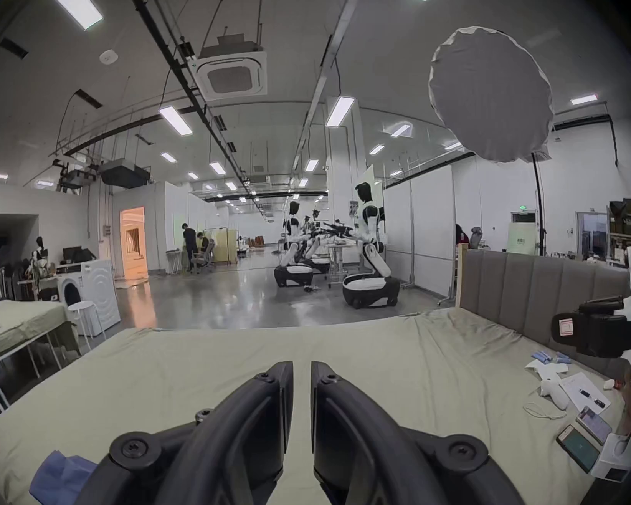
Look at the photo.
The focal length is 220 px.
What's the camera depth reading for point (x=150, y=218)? 5.85 m.
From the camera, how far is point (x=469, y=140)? 1.07 m.
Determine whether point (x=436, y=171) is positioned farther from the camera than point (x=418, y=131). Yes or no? No.
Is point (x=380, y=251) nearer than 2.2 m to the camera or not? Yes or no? No.
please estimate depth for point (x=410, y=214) 3.46 m.
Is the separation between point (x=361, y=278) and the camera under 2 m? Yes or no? No.
